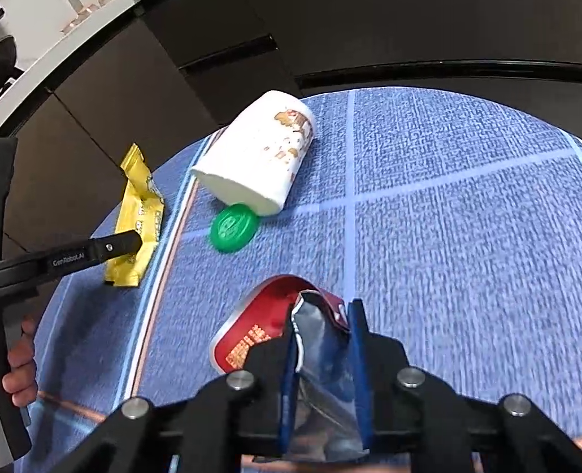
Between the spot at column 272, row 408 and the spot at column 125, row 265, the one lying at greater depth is the spot at column 125, row 265.
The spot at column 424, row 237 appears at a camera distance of 17.6 centimeters.
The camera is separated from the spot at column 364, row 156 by 23.3 centimeters.
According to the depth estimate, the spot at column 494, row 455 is 5.9 centimeters from the camera.
